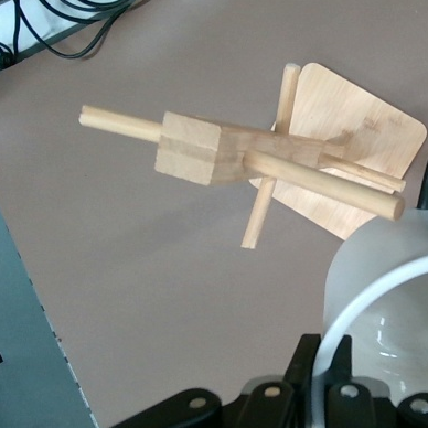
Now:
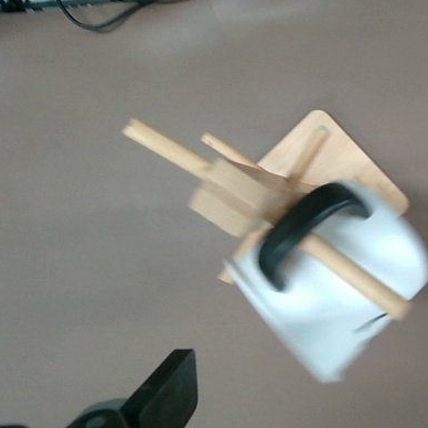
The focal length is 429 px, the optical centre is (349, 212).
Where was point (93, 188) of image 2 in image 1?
[128, 206]
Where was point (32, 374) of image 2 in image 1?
[134, 385]
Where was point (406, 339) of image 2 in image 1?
out of view
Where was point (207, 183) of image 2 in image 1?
[162, 141]
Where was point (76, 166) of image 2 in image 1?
[108, 190]
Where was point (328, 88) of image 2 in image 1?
[312, 38]
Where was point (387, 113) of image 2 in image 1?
[379, 42]
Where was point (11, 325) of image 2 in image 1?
[103, 348]
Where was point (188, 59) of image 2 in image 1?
[172, 55]
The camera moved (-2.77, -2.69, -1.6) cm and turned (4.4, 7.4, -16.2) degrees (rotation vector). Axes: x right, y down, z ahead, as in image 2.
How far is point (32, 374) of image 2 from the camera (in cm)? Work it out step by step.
In image 1: (134, 385)
Lens distortion: too large to triangulate
Estimated depth ≈ 53.9 cm
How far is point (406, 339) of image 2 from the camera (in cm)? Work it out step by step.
In image 1: out of view, so can't triangulate
Estimated depth ≈ 51.7 cm
